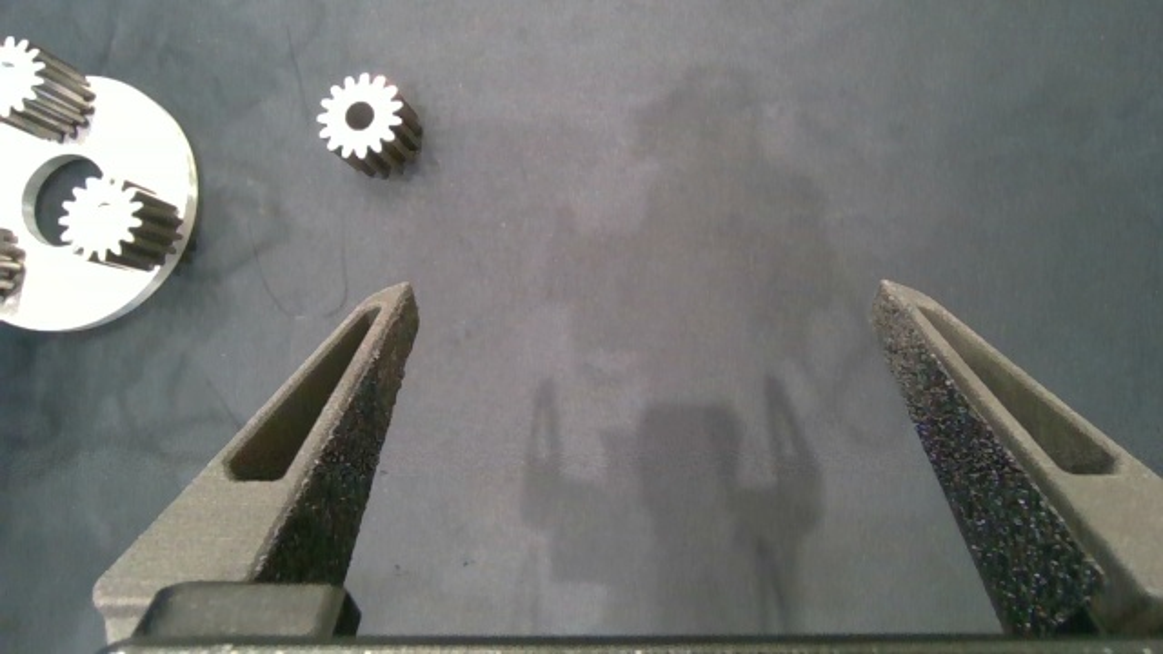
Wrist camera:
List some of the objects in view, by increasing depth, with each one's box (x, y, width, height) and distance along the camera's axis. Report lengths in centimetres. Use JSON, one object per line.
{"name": "small metal gear", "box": [60, 178, 122, 93], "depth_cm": 27.7}
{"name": "small metal gear", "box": [318, 73, 104, 105], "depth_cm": 28.7}
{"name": "small metal gear", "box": [0, 36, 94, 106], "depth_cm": 28.8}
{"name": "small metal gear", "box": [0, 229, 24, 74], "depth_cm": 29.9}

